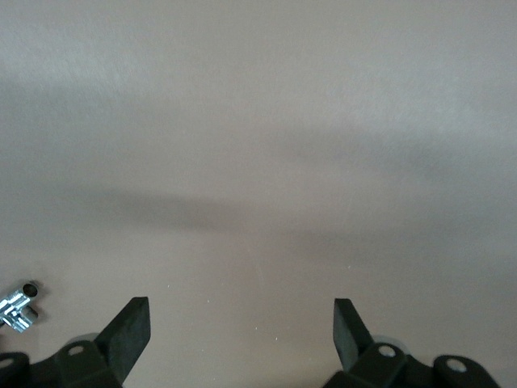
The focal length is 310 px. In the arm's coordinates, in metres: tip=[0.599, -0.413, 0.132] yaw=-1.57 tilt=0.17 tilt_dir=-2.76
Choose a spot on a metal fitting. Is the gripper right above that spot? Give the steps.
Metal fitting: at (17, 313)
Spot straight below the gripper: (241, 228)
Offset right in the picture ≈ -0.214 m
Offset up in the picture ≈ -0.072 m
Picture right, in the arm's axes = (cos(yaw), sin(yaw)) = (cos(-1.57), sin(-1.57)) = (0.001, -1.000)
Picture up, in the arm's axes = (-sin(yaw), cos(yaw)) = (1.000, 0.001)
Move = offset right * picture right + offset up * picture up = -0.214 * (0.001, -1.000) + (-0.072) * (1.000, 0.001) = (-0.072, 0.214) m
New position = tip + move = (0.599, -0.413) + (-0.072, 0.214) = (0.527, -0.199) m
Distance to move = sqrt((-0.072)^2 + 0.214^2) = 0.226 m
Lined up (within 0.02 m)? 0.226 >= 0.02, so no
